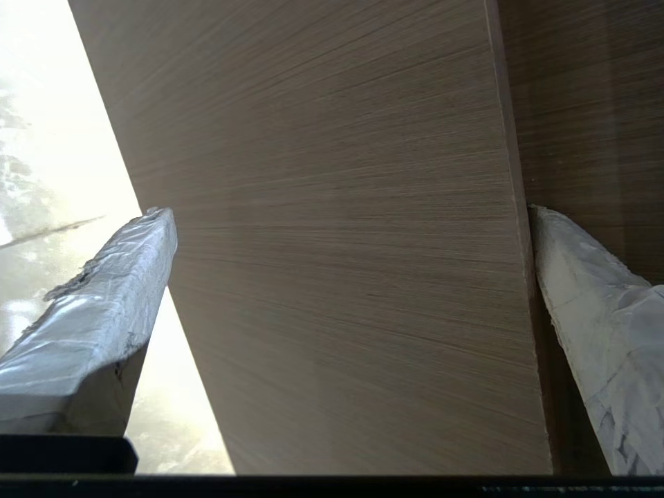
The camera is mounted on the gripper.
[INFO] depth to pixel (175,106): 0.221 metres.
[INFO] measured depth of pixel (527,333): 0.120 metres.
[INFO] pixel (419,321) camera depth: 0.149 metres.
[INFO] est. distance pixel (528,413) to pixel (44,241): 0.466 metres.
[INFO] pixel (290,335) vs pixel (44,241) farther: Pixel (44,241).
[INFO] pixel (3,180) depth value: 0.416 metres.
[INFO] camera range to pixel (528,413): 0.128 metres.
